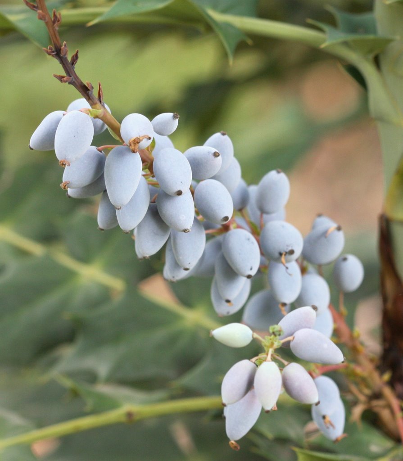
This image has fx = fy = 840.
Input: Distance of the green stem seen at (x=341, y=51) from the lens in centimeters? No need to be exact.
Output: Seen from the camera, the green stem seen at (x=341, y=51) lies at a depth of 26 cm.
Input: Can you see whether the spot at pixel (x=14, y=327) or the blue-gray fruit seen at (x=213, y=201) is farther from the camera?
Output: Of the spot at pixel (x=14, y=327) and the blue-gray fruit seen at (x=213, y=201), the one with the larger depth is the spot at pixel (x=14, y=327).
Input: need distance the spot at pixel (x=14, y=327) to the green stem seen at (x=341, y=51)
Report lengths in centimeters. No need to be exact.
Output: From the spot at pixel (x=14, y=327) to the green stem seen at (x=341, y=51) it is 15 cm.
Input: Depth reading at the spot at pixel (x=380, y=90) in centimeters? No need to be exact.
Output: The distance from the camera to the spot at pixel (x=380, y=90) is 26 cm.
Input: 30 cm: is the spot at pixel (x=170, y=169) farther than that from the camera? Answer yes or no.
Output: no
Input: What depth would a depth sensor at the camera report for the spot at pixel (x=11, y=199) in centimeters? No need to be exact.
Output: In camera coordinates, the spot at pixel (x=11, y=199) has a depth of 35 cm.
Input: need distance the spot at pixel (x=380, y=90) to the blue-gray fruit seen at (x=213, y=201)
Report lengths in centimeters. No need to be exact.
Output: Measured point to point, the spot at pixel (x=380, y=90) and the blue-gray fruit seen at (x=213, y=201) are 8 cm apart.
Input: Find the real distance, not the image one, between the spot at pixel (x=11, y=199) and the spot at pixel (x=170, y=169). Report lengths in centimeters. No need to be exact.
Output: The spot at pixel (x=11, y=199) and the spot at pixel (x=170, y=169) are 17 cm apart.
